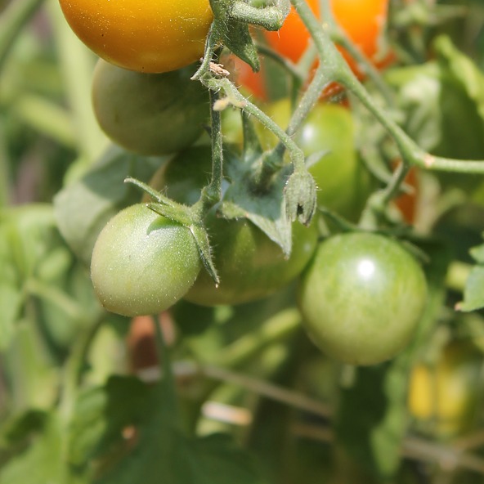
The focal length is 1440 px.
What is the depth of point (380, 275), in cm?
25.3
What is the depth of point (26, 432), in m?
0.317
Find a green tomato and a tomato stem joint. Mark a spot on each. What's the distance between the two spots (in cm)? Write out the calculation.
Green tomato: at (234, 239), depth ~ 23.9 cm
Tomato stem joint: at (242, 6), depth ~ 21.8 cm
Difference across the image ~ 3.8 cm
Depth difference = 23.9 - 21.8 = 2.1 cm
Total distance = sqrt(difference across the image**2 + depth difference**2) = sqrt(3.8**2 + 2.1**2) = 4.3 cm
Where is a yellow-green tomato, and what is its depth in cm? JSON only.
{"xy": [361, 298], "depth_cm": 25.1}
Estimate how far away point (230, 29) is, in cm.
22.2
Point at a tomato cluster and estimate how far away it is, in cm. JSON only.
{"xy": [167, 46], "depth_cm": 22.7}
